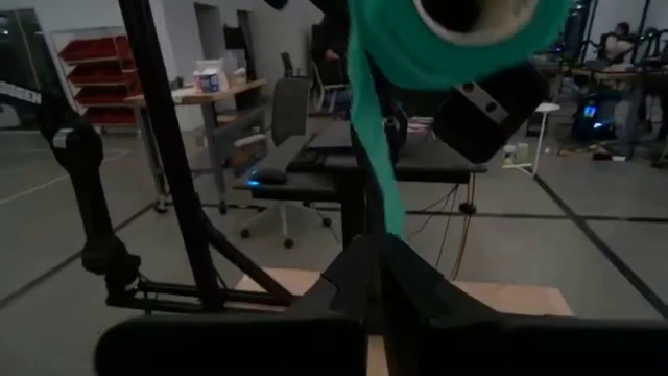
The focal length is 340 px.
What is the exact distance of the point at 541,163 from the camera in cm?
353.7

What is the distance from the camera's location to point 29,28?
4.330 meters

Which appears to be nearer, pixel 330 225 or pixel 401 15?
pixel 401 15

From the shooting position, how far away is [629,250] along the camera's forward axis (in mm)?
2096

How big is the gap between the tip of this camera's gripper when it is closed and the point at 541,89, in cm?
16.4

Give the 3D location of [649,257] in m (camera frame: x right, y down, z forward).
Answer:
(1.901, 0.411, 2.022)

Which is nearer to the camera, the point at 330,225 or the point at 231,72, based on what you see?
the point at 330,225

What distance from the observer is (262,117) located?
3.468 meters

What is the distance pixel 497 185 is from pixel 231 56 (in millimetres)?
2721

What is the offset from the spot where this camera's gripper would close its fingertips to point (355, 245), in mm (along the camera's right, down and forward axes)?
(-5, -3, -17)

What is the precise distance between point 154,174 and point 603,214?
373.9 cm

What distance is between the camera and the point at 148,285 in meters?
0.817

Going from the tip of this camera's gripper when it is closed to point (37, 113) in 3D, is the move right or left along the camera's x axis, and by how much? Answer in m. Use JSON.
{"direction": "left", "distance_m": 0.538}

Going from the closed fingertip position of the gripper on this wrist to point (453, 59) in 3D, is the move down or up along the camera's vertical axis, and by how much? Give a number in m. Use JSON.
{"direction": "up", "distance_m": 0.051}

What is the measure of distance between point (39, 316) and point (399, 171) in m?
2.151

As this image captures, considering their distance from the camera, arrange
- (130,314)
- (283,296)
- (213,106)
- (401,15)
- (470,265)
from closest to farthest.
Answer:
1. (401,15)
2. (283,296)
3. (130,314)
4. (470,265)
5. (213,106)

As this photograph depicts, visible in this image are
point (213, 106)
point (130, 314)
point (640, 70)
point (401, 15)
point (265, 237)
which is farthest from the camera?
point (640, 70)

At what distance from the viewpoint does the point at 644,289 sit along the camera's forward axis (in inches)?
70.35

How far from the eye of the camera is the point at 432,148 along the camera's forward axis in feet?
3.518

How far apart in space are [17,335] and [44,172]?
2844mm

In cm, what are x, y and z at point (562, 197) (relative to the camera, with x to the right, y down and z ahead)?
(189.2, 6.9, 280.3)

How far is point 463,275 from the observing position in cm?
199.7

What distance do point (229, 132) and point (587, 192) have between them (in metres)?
3.101

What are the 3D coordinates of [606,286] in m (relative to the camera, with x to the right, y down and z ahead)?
(1.485, 0.533, 1.829)

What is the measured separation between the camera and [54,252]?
2.426 metres

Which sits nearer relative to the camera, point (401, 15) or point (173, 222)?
point (401, 15)

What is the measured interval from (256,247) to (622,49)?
4575 mm
